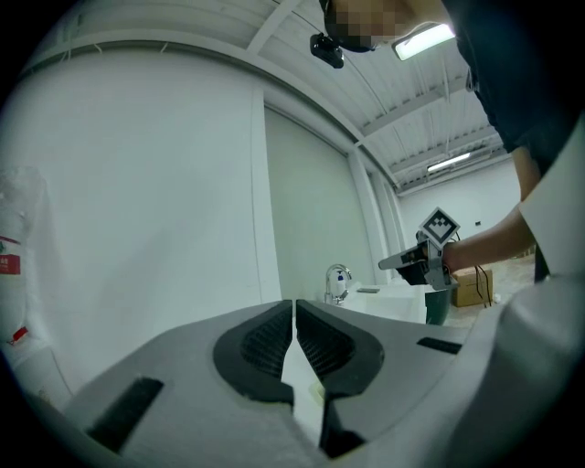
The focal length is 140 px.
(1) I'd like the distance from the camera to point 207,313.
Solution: 1.2 ft
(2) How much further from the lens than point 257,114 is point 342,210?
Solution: 2.3 ft
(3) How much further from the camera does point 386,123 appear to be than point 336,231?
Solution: 1.0 ft
